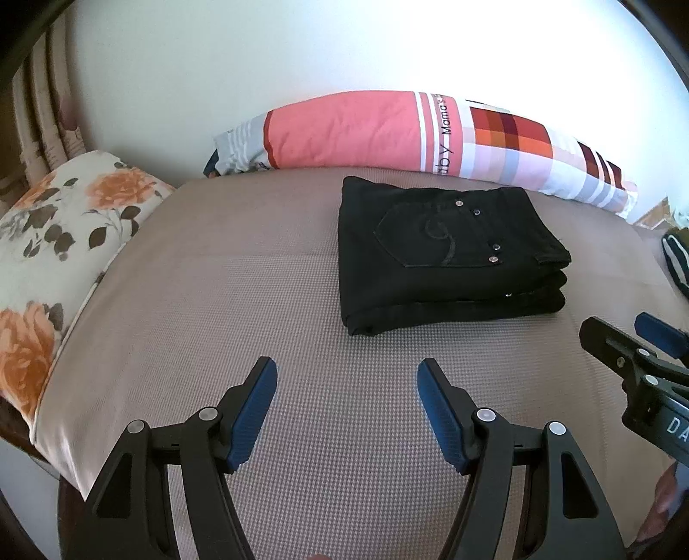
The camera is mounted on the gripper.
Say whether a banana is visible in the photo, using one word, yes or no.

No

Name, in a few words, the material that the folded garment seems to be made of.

Denim fabric

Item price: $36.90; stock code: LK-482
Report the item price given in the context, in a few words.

$36.90

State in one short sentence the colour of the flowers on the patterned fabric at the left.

The flowers are orange.

Checking: how far is the black denim pants @ 448,254 from my camera right now, in centimetres? Number only.

26.4

